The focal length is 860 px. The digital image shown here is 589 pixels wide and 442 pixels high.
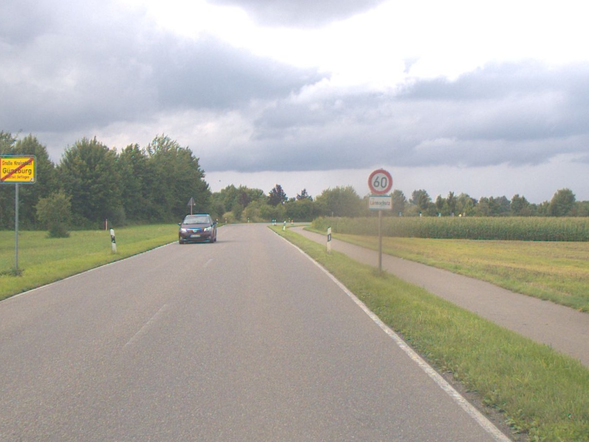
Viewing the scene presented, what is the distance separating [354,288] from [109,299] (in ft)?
15.1

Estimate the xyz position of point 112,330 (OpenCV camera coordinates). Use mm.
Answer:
(-2306, 1326, 10939)

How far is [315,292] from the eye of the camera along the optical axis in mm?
16188

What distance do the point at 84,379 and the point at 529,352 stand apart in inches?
191

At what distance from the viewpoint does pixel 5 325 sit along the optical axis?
11606 mm

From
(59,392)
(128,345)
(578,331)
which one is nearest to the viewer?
(59,392)

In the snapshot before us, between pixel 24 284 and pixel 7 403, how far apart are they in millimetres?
11764

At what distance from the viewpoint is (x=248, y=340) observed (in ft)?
33.4

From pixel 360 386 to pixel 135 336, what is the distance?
12.1 feet

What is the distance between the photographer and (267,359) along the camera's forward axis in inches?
348

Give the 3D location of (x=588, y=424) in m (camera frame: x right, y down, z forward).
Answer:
(2.07, 1.36, 6.14)

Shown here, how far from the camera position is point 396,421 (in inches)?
251

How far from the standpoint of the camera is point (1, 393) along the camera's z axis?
725 centimetres

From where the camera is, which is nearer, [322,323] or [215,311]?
[322,323]

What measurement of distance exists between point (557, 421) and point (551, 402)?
1.96 feet

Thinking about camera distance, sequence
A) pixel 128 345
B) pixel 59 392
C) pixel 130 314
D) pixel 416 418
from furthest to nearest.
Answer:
pixel 130 314, pixel 128 345, pixel 59 392, pixel 416 418

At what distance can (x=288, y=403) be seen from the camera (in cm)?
689

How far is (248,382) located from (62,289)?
10.6 meters

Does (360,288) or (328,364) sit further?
(360,288)

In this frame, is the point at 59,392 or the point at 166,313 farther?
the point at 166,313

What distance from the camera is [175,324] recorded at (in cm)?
1147

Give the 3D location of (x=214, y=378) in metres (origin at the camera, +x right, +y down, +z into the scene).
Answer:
(-0.73, 1.36, 7.85)

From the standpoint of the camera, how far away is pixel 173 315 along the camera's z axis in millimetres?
12492
